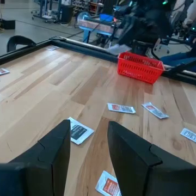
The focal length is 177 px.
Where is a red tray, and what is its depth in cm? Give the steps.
Pixel: (140, 67)
Opposite edges: (118, 60), (161, 74)
Span in the image = √((161 − 118)² + (74 − 60)²) = 45 px
Actual span ≈ 14.6 cm
Depth = focal length × actual span ÷ span in the image = 177 × 14.6 ÷ 45 = 57.4 cm
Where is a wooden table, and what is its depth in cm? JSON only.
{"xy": [37, 87], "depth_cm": 43.7}
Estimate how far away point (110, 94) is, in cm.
47.1
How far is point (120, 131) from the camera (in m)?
0.090
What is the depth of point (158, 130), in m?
0.370
